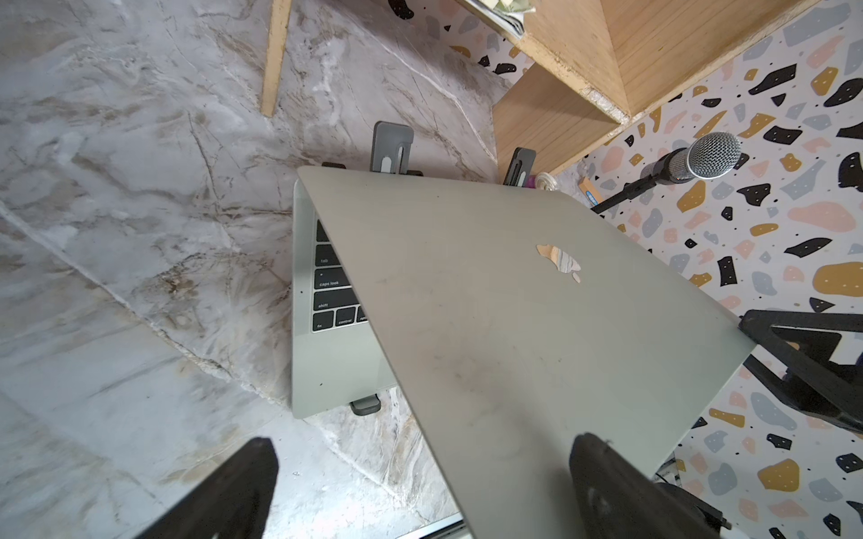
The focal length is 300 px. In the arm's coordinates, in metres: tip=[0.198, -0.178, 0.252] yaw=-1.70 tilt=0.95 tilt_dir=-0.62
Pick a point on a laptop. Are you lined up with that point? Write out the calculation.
Laptop: at (546, 337)
Where the gripper would land if lowered straight down: (426, 452)
Gap right in the picture ≈ 0.073 m
Gap up in the picture ≈ 0.040 m
Picture right, in the arm's axes = (cos(yaw), sin(yaw)) = (cos(-1.70), sin(-1.70)) = (-0.129, -0.992)
Picture up, in the arm's axes = (-sin(yaw), cos(yaw)) = (0.992, -0.129)
Move = gap right · picture right + gap up · picture up = 0.073 · (-0.129, -0.992) + 0.040 · (0.992, -0.129) = (0.030, -0.078) m
New position = tip + move = (0.198, -0.178) + (0.030, -0.078) = (0.228, -0.256) m
Distance to move = √(0.030² + (-0.078)²) = 0.084 m
Lined up (within 0.02 m)? 0.084 ≥ 0.02, so no
